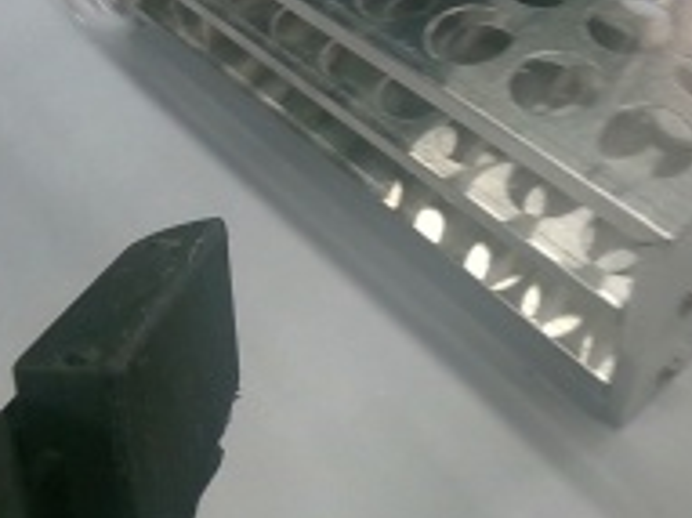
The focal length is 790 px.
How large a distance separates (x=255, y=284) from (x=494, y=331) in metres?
0.070

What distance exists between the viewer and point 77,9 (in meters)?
0.328

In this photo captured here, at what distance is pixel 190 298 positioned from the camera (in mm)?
88

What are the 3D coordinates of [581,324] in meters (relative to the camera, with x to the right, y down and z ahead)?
(0.055, 0.015, 0.177)

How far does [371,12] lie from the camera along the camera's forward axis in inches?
6.99

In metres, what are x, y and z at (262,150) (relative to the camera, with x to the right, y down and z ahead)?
(-0.026, -0.035, 0.263)

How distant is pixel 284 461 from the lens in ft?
0.642

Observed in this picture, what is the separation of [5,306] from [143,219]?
4.7 cm

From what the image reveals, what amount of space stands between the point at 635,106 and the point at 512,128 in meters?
0.024

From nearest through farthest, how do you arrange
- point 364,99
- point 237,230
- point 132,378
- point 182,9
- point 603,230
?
point 132,378, point 603,230, point 364,99, point 237,230, point 182,9

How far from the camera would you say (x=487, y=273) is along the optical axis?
0.199m

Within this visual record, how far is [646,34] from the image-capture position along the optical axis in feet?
0.514

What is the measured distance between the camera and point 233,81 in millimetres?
264

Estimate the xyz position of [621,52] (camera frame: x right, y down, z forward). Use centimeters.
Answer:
(5.6, -4.2, 15.5)

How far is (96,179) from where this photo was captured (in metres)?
0.268

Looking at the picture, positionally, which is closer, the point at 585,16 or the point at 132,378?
the point at 132,378

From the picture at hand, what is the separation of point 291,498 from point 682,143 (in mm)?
119

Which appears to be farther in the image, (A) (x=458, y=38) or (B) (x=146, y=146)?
(B) (x=146, y=146)

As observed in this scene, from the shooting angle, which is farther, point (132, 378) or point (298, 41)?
point (298, 41)

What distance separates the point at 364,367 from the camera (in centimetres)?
20.7

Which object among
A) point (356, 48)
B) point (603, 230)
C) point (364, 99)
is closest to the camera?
point (603, 230)

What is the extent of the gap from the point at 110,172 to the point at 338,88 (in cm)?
9.8
